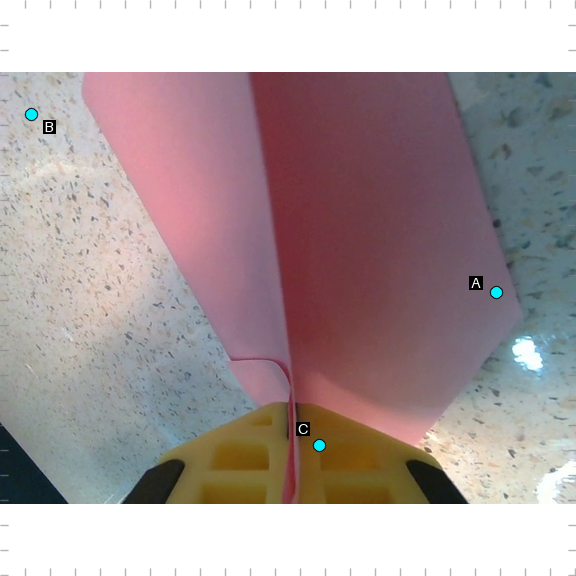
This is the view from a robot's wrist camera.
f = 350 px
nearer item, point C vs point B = point C
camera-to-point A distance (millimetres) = 72
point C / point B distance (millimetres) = 153
